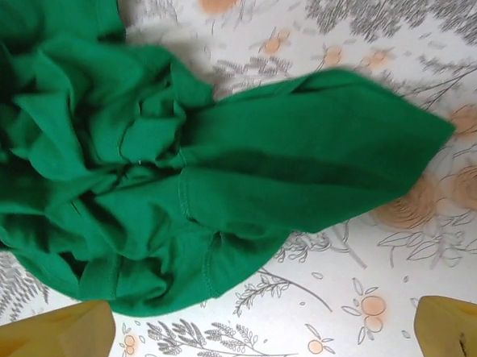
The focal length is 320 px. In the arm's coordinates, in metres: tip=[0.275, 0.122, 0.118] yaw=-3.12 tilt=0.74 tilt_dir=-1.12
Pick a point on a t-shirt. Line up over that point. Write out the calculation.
T-shirt: pixel (149, 193)
Where the gripper would land: (326, 286)
Gap right in the picture: about -0.104 m
Gap up in the picture: about 0.060 m
Picture right, in the arm's axes = (cos(yaw), sin(yaw)) = (cos(-3.12), sin(-3.12)) = (-1.000, -0.022)
Picture up, in the arm's axes = (-sin(yaw), cos(yaw)) = (0.022, -1.000)
Move = gap right * picture right + gap up * picture up = -0.104 * (-1.000, -0.022) + 0.060 * (0.022, -1.000) = (0.105, -0.058) m
Goal = tip + move = (0.275, 0.122) + (0.105, -0.058) = (0.380, 0.064) m
Length of the move = sqrt(0.105^2 + (-0.058)^2) = 0.120 m
Already lined up (within 0.02 m)? 0.120 >= 0.02, so no
